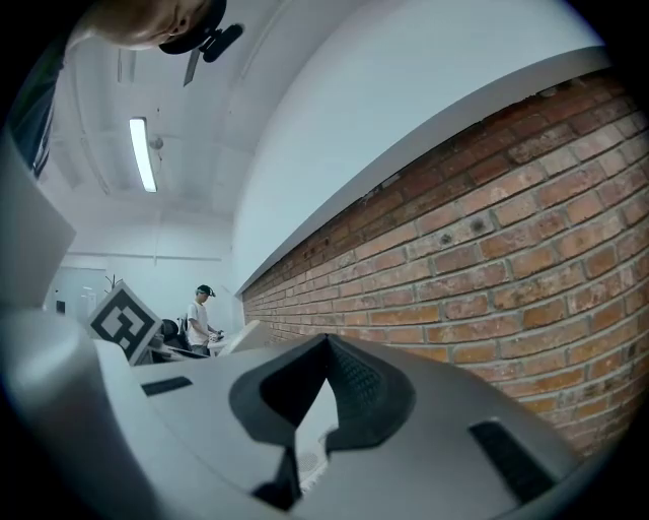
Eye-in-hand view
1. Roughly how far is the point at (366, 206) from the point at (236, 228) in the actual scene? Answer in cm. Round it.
252 cm.
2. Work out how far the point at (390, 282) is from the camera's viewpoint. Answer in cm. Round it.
45 cm.
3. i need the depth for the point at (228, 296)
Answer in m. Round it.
2.55 m.
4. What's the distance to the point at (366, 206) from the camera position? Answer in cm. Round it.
53 cm.
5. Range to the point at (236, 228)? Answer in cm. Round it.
239 cm.
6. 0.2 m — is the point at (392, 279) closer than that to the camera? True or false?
False.
